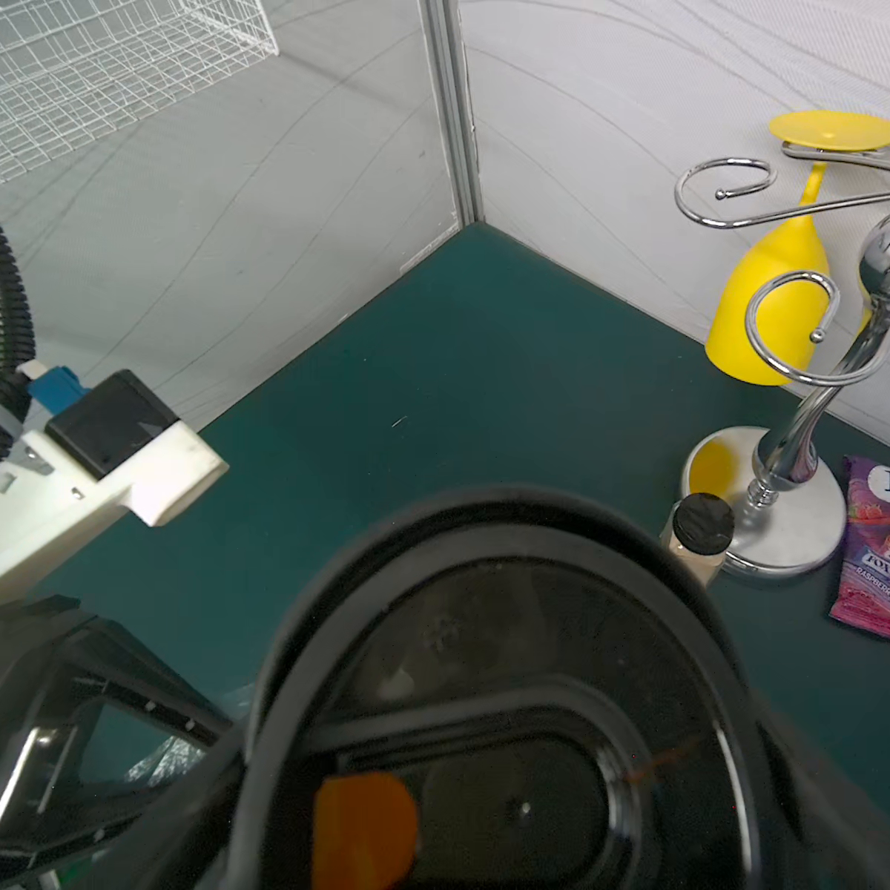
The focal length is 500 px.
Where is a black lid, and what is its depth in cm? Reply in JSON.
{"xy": [701, 521], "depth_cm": 37.4}
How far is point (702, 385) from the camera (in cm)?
57.4
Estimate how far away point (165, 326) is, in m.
0.534
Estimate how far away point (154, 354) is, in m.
0.539
